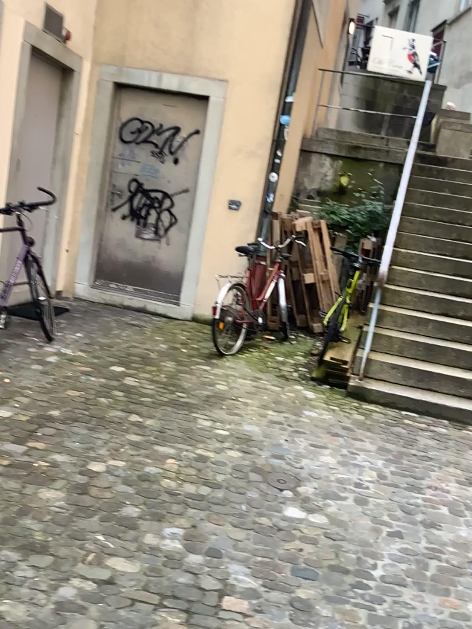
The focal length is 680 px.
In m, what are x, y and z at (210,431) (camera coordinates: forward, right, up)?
(4.02, -0.15, -0.69)

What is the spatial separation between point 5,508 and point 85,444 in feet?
2.46

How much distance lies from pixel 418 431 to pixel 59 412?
237 centimetres

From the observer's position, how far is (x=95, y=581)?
247cm

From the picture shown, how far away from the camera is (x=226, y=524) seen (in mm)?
2997

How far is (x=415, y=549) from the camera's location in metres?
3.00

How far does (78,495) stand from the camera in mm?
3061

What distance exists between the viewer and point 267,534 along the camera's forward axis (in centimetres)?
296

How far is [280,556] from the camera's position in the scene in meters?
2.80

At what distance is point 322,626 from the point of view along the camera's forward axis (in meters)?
2.38

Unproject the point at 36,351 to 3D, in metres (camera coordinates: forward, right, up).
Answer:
(4.95, -1.43, -0.27)

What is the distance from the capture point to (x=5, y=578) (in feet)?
7.95

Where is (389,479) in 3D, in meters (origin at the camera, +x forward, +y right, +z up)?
(3.73, 0.85, -0.92)

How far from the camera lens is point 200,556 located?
8.90 ft
